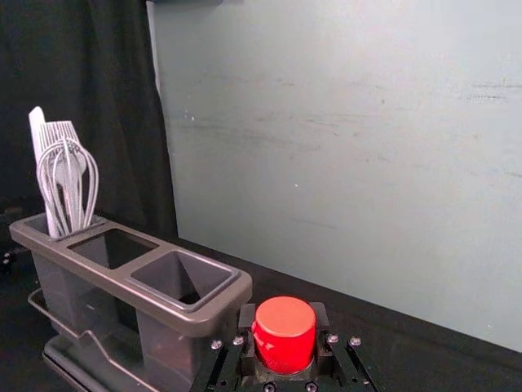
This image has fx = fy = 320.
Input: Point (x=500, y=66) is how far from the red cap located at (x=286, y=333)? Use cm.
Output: 61.9cm
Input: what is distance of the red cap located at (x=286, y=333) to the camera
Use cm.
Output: 13.2cm
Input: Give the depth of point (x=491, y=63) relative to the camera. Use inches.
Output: 21.0in
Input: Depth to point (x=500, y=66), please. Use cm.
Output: 52.9cm
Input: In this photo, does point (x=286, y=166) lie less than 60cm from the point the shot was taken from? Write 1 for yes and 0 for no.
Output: 0
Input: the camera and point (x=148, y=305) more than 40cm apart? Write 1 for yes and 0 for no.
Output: 0
